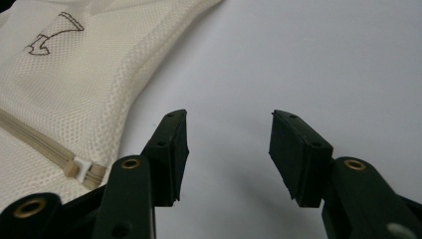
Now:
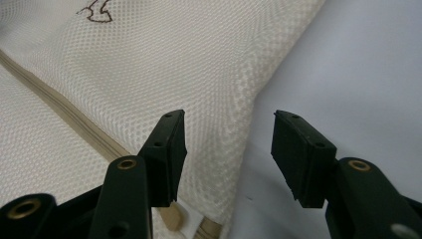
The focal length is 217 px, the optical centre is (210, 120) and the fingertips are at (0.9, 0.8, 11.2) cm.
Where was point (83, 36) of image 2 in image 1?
[23, 65]
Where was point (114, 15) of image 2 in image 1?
[52, 49]
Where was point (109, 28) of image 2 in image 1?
[47, 59]
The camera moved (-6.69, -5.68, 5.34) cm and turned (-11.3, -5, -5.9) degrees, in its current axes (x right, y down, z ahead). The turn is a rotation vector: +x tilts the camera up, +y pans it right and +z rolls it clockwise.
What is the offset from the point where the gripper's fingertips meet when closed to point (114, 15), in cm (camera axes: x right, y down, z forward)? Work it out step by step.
In image 1: (52, 49)
Lens distortion: small
Without the rotation = (52, 49) rotated by (11.3, 5, 5.9) degrees = (77, -13)
Shift in x = 77 - 114 = -37 px
Pixels from centre = 77 - 210 = -133 px
Depth = (focal length * move right - pixels from centre * move ahead) / shift = (217 * (-6.69) - (-133) * 5.34) / (-37) = (-1451.73 - (-710.22)) / (-37) = -741.51 / (-37) = 20.0 cm
Right of the camera = (x - centre x) * depth / focal length = (114 - 210) * 20.0 / 217 = -8.8 cm
Down from the camera = (y - centre y) * depth / focal length = (15 - 120) * 20.0 / 217 = -9.7 cm
From the fingertips = (right, down, depth) - fingertips = (-8.8, -9.7, 20.0) - (0.9, 0.8, 11.2) = (-9.7, -10.5, 8.8) cm
Between the fingers? no
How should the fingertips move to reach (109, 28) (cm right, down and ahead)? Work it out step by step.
In image 1: (47, 59)
Lens distortion: small
Without the rotation = (47, 59) rotated by (11.3, 5, 5.9) degrees = (72, -2)
Shift in x = 72 - 109 = -37 px
Pixels from centre = 72 - 210 = -138 px
Depth = (focal length * move right - pixels from centre * move ahead) / shift = (217 * (-6.69) - (-138) * 5.34) / (-37) = (-1451.73 - (-736.92)) / (-37) = -714.81 / (-37) = 19.3 cm
Right of the camera = (x - centre x) * depth / focal length = (109 - 210) * 19.3 / 217 = -9.0 cm
Down from the camera = (y - centre y) * depth / focal length = (28 - 120) * 19.3 / 217 = -8.2 cm
From the fingertips = (right, down, depth) - fingertips = (-9.0, -8.2, 19.3) - (0.9, 0.8, 11.2) = (-9.9, -9.0, 8.1) cm
Between the fingers? no
